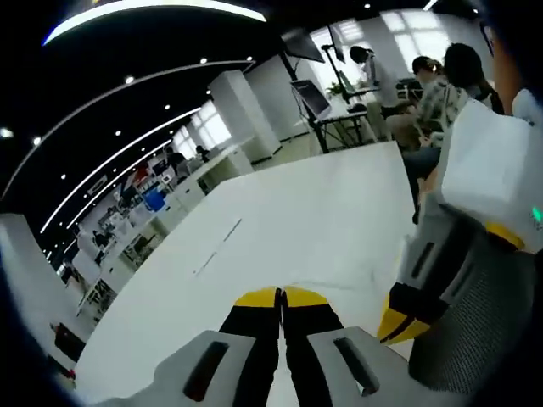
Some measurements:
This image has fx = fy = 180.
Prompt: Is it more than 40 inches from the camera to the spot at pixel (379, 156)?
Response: No.

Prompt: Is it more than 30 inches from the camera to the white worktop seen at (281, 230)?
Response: No.

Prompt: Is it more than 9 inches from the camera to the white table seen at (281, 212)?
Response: Yes.

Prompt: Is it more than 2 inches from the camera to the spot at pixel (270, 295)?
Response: Yes.

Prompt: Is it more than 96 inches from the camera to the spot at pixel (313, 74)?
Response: Yes.

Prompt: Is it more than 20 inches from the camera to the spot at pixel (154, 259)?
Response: Yes.

